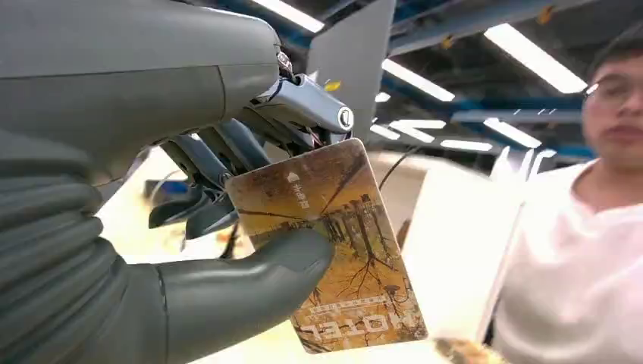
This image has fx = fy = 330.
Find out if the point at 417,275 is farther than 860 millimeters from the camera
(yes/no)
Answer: No
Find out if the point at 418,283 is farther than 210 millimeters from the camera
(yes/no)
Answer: Yes
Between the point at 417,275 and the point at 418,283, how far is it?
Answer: That's roughly 14 millimeters.
